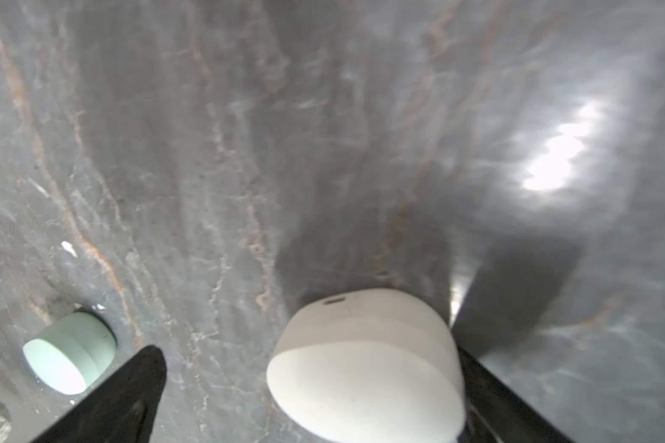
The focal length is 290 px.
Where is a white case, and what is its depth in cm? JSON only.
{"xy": [365, 366], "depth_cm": 7.6}
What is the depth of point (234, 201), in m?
0.10
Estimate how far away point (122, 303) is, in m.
0.16
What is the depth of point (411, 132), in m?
0.07
